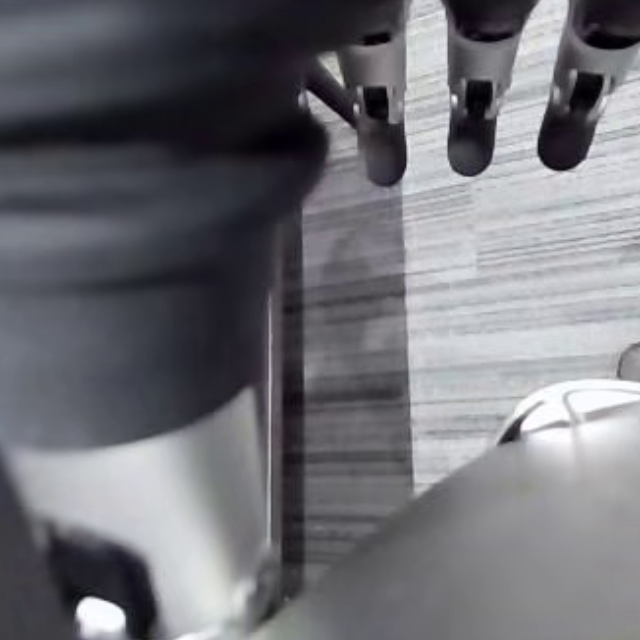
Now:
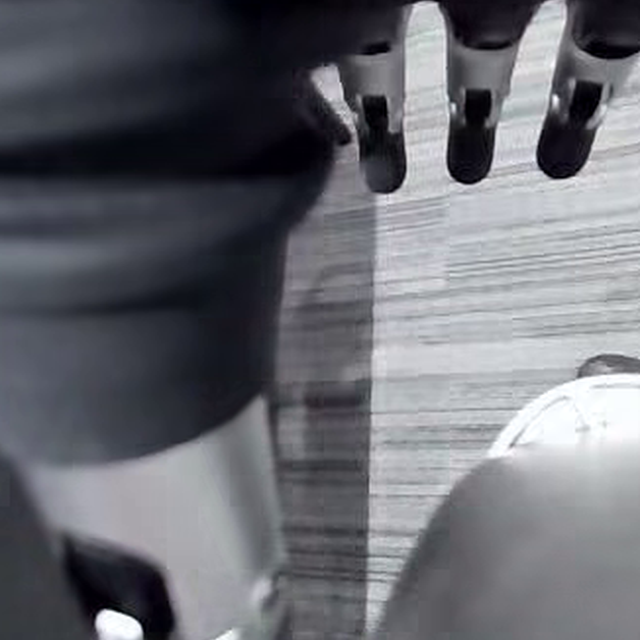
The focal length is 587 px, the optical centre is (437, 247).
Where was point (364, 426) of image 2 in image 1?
[404, 418]
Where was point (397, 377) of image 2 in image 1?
[434, 368]
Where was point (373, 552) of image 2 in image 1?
hidden
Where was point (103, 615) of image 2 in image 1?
on the gripper
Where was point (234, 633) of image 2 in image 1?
on the gripper
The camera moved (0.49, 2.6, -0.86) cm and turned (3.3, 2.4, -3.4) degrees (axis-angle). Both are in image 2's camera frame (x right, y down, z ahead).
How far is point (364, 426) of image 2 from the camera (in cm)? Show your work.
Same point in image 1: (404, 418)
Lens distortion: small
Without the rotation = (404, 418) rotated by (-3.3, -2.4, 3.4) degrees = (367, 453)
Parallax in y = 453 - 426 = 27 px
Pixels from centre = 453 - 247 = 206 px
Depth = (focal length × move down - pixels from centre × move ahead) / parallax = (587 × 2.6 - 206 × (-0.86)) / 27 = (1526.2 - (-177.16)) / 27 = 1703.36 / 27 = 63.1 cm
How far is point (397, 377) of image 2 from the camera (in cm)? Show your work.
Same point in image 1: (434, 368)
Lens distortion: small
Without the rotation = (434, 368) rotated by (-3.3, -2.4, 3.4) degrees = (401, 403)
Parallax in y = 403 - 377 = 26 px
Pixels from centre = 403 - 247 = 156 px
Depth = (focal length × move down - pixels from centre × move ahead) / parallax = (587 × 2.6 - 156 × (-0.86)) / 26 = (1526.2 - (-134.16)) / 26 = 1660.36 / 26 = 63.9 cm
